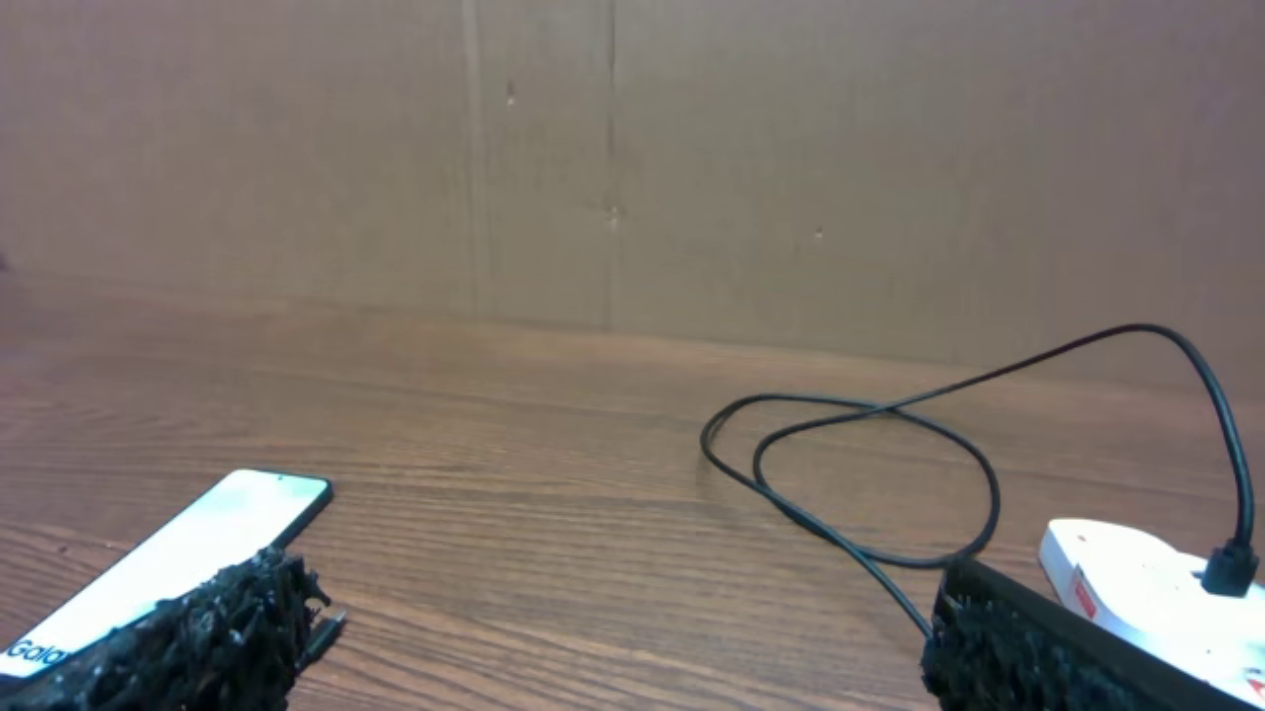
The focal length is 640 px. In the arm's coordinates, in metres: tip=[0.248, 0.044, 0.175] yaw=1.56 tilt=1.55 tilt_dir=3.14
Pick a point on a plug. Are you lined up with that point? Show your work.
Plug: pixel (1232, 573)
Where the gripper would land if it went straight down: below the picture
Offset right in the picture ≈ 0.267 m
Offset up in the picture ≈ 0.144 m
Picture right, in the arm's axes = (cos(yaw), sin(yaw)) = (cos(1.56), sin(1.56)) = (0.011, 1.000)
Picture up, in the arm's axes = (-sin(yaw), cos(yaw)) = (-1.000, 0.011)
Move = offset right · picture right + offset up · picture up = 0.267 · (0.011, 1.000) + 0.144 · (-1.000, 0.011) = (-0.141, 0.269) m
New position = tip + move = (0.248, 0.044) + (-0.141, 0.269) = (0.107, 0.313) m
Distance to move = √((-0.141)² + 0.269²) = 0.304 m
Lined up (within 0.02 m)? 0.304 ≥ 0.02, so no
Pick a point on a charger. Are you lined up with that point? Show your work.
Charger: pixel (892, 445)
Where the gripper would land if it went straight down: below the picture
Offset right in the picture ≈ 0.194 m
Offset up in the picture ≈ 0.325 m
Picture right, in the arm's axes = (cos(yaw), sin(yaw)) = (cos(1.56), sin(1.56)) = (0.011, 1.000)
Picture up, in the arm's axes = (-sin(yaw), cos(yaw)) = (-1.000, 0.011)
Move = offset right · picture right + offset up · picture up = 0.194 · (0.011, 1.000) + 0.325 · (-1.000, 0.011) = (-0.323, 0.198) m
New position = tip + move = (0.248, 0.044) + (-0.323, 0.198) = (-0.075, 0.242) m
Distance to move = √((-0.323)² + 0.198²) = 0.379 m
Lined up (within 0.02 m)? 0.379 ≥ 0.02, so no
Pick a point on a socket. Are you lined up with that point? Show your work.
Socket: pixel (1159, 581)
Where the gripper would land if it went straight down: below the picture
Offset right in the picture ≈ 0.244 m
Offset up in the picture ≈ 0.150 m
Picture right, in the arm's axes = (cos(yaw), sin(yaw)) = (cos(1.56), sin(1.56)) = (0.011, 1.000)
Picture up, in the arm's axes = (-sin(yaw), cos(yaw)) = (-1.000, 0.011)
Move = offset right · picture right + offset up · picture up = 0.244 · (0.011, 1.000) + 0.150 · (-1.000, 0.011) = (-0.147, 0.246) m
New position = tip + move = (0.248, 0.044) + (-0.147, 0.246) = (0.101, 0.290) m
Distance to move = √((-0.147)² + 0.246²) = 0.287 m
Lined up (within 0.02 m)? 0.287 ≥ 0.02, so no
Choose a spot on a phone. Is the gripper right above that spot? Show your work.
Phone: pixel (178, 563)
Where the gripper would land if it went straight down: below the picture
Offset right in the picture ≈ -0.242 m
Offset up in the picture ≈ 0.187 m
Picture right, in the arm's axes = (cos(yaw), sin(yaw)) = (cos(1.56), sin(1.56)) = (0.011, 1.000)
Picture up, in the arm's axes = (-sin(yaw), cos(yaw)) = (-1.000, 0.011)
Move = offset right · picture right + offset up · picture up = -0.242 · (0.011, 1.000) + 0.187 · (-1.000, 0.011) = (-0.190, -0.240) m
New position = tip + move = (0.248, 0.044) + (-0.190, -0.240) = (0.058, -0.196) m
Distance to move = √((-0.190)² + (-0.240)²) = 0.306 m
Lined up (within 0.02 m)? 0.306 ≥ 0.02, so no
